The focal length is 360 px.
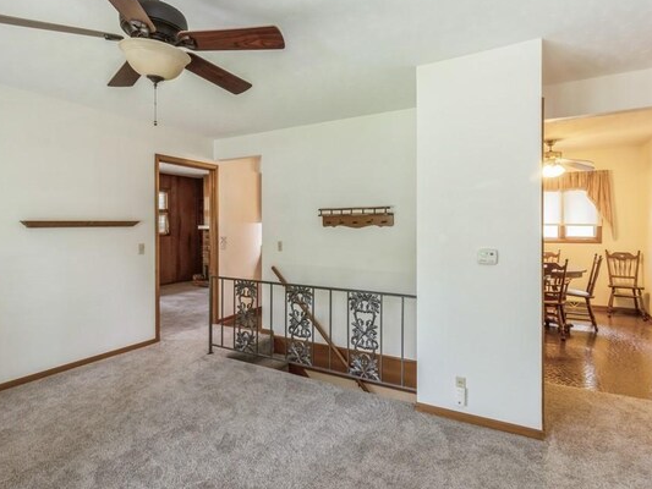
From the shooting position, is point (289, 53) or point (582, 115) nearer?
point (289, 53)

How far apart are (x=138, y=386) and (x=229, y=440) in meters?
1.20

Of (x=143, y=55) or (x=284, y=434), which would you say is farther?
(x=284, y=434)

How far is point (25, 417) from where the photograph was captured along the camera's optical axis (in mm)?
2560

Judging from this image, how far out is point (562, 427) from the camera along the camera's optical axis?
8.17 feet

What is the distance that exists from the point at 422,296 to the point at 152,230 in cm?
310

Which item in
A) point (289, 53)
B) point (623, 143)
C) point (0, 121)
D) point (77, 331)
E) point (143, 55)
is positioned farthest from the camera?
point (623, 143)

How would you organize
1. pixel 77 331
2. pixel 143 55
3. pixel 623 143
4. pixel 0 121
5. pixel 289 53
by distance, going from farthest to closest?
1. pixel 623 143
2. pixel 77 331
3. pixel 0 121
4. pixel 289 53
5. pixel 143 55

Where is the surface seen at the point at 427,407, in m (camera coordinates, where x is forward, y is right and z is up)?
(2.65, 0.73, -1.18)

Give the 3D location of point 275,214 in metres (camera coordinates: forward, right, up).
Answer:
(4.50, -0.63, 0.38)

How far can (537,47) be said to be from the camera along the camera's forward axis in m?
2.25

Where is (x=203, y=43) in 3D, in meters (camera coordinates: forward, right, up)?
(1.63, -0.56, 0.92)

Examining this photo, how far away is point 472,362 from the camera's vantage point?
2.50 m

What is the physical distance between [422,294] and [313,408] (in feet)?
3.85

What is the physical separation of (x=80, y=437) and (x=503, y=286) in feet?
9.52

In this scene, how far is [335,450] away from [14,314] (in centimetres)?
286

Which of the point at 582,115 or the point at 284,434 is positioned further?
the point at 582,115

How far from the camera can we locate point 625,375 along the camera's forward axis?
11.3 feet

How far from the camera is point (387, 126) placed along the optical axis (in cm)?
372

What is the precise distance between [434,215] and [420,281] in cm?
49

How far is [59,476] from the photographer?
1.97m

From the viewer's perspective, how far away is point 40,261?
3179 mm

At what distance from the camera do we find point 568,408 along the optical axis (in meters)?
2.74
